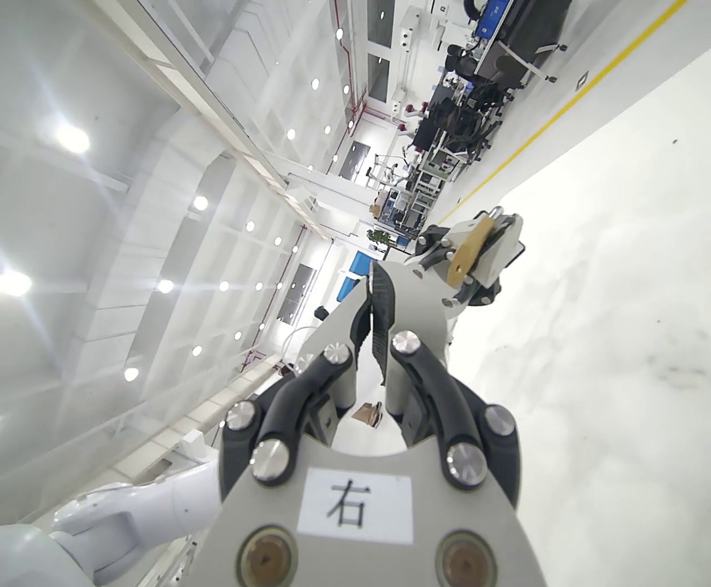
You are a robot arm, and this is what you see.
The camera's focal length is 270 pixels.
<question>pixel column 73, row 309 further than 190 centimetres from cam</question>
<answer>Yes</answer>
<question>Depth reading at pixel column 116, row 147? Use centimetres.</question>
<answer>Estimated at 253 centimetres.</answer>
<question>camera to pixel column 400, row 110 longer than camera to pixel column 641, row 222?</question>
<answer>Yes</answer>
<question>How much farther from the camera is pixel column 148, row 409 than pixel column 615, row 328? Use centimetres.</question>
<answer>Something like 360 centimetres.</answer>
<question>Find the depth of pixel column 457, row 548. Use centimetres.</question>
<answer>Looks like 4 centimetres.</answer>
